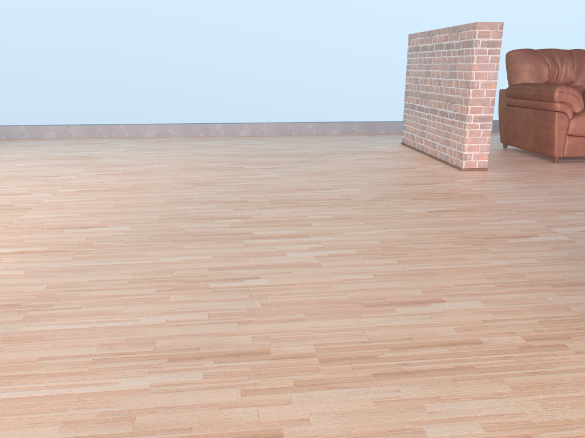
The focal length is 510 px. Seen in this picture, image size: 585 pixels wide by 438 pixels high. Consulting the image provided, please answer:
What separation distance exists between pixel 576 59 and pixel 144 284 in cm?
454

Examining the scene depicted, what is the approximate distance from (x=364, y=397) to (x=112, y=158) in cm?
367

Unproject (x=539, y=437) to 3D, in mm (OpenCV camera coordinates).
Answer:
(525, 466, 1077)

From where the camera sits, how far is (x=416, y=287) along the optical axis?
5.93 feet

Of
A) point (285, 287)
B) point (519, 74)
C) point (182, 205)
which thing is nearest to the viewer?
point (285, 287)

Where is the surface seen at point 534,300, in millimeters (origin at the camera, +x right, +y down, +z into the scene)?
(817, 275, 1711)

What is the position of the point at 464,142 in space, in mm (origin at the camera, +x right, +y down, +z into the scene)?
(1283, -568, 3775)

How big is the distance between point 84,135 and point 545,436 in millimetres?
5468

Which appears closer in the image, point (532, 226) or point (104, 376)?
point (104, 376)

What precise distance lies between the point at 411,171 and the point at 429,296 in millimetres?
2198

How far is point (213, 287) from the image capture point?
1.80m

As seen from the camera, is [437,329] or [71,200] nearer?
[437,329]

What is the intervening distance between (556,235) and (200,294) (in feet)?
5.50

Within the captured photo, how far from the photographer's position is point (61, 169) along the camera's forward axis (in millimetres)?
3881

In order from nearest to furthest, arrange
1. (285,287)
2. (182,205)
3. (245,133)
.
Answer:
(285,287) → (182,205) → (245,133)

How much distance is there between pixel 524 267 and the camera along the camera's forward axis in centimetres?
199

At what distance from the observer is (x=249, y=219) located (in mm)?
2614

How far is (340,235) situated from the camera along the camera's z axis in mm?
2369

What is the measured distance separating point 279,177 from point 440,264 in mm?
1799

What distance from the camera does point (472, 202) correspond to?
2954 millimetres

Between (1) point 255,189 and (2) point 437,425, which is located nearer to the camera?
(2) point 437,425

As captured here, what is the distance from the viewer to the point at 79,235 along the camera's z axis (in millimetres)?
2361

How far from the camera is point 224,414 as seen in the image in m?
1.14
